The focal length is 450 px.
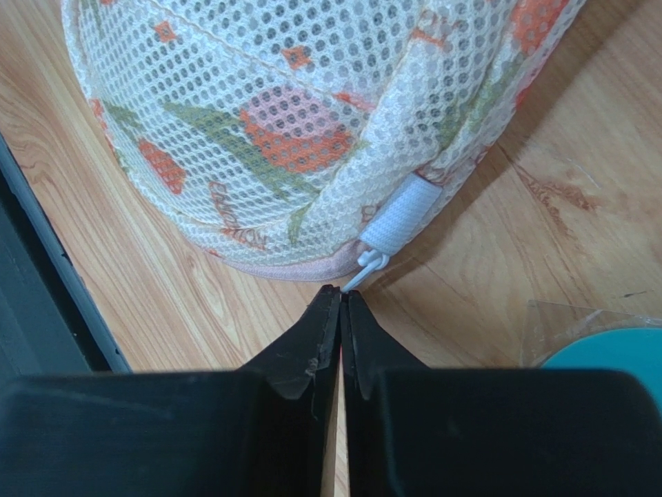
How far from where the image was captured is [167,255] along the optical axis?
201 millimetres

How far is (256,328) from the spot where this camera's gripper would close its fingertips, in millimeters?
48

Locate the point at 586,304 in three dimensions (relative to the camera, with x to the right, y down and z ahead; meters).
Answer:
(0.070, 0.015, 0.119)

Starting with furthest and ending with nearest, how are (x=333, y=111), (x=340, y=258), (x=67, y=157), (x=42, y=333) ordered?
(x=42, y=333) > (x=67, y=157) > (x=340, y=258) > (x=333, y=111)

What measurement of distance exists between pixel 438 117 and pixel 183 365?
165 millimetres

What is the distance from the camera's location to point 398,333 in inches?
5.86

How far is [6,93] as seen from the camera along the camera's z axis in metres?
0.249

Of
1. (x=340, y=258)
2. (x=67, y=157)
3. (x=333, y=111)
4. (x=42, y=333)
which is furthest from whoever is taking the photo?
(x=42, y=333)

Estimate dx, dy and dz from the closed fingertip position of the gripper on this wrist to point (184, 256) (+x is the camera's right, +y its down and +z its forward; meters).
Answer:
(-0.067, -0.013, 0.046)

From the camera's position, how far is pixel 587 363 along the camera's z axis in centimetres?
12.0

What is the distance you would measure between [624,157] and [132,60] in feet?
0.415

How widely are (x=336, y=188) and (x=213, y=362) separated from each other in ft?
0.395

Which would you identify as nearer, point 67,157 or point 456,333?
point 456,333

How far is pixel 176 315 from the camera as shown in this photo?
204mm

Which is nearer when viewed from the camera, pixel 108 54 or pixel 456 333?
pixel 108 54

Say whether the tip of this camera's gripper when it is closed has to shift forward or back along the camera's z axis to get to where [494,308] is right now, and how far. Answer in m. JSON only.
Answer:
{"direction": "back", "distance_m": 0.018}

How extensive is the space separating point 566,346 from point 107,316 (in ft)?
0.694

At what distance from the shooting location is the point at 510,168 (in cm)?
12.4

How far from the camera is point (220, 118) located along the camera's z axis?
108 mm

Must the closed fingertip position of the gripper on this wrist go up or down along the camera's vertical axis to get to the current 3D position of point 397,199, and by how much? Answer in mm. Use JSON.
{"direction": "up", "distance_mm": 29}

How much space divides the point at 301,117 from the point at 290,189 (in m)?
0.021

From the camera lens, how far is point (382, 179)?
10.5 centimetres

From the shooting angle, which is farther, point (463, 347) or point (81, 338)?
point (81, 338)

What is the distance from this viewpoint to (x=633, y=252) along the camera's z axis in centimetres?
11.2

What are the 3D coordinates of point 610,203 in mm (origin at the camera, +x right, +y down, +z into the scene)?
(73, -12, 113)

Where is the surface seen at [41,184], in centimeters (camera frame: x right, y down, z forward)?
(-15.8, -3.5, 24.4)

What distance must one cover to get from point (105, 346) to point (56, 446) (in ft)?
0.771
